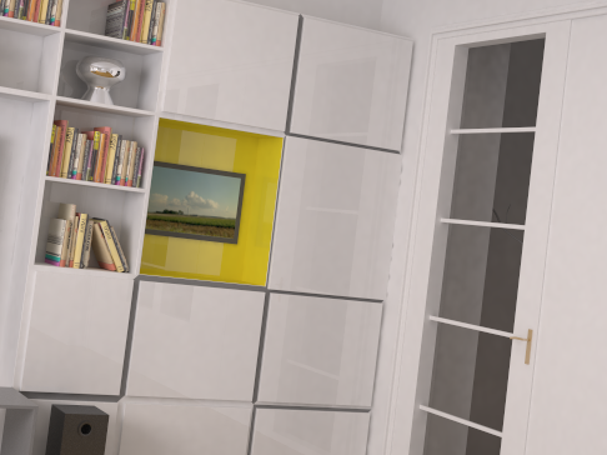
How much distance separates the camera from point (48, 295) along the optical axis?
5.25 m

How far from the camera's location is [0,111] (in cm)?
538

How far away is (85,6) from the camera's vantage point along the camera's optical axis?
5.56 m

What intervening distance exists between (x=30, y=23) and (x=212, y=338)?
183 cm

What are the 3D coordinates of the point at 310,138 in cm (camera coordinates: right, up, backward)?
(4, 48, -594)

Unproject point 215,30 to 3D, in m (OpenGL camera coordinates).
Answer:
(-0.45, 1.01, -5.60)

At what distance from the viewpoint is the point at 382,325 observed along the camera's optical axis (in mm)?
6219

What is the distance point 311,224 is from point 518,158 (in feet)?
5.47

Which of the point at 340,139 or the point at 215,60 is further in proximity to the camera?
the point at 340,139

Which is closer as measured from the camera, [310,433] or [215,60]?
[215,60]

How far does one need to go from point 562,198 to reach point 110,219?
7.39 ft

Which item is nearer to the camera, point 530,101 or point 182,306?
point 182,306

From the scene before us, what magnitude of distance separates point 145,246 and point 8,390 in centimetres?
110

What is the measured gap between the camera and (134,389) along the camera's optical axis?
5.50 m

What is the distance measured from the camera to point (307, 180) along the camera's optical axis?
592 centimetres

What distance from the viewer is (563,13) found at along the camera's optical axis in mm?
5160

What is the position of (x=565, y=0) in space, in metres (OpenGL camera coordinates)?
(1.22, 1.06, -5.21)

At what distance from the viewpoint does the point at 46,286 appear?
5.25 m

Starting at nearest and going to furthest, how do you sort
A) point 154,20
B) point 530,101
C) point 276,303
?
point 154,20
point 276,303
point 530,101

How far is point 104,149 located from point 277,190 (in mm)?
967

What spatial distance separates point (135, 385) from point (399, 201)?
179cm

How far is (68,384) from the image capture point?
5328 mm

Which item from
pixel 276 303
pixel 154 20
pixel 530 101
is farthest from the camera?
pixel 530 101
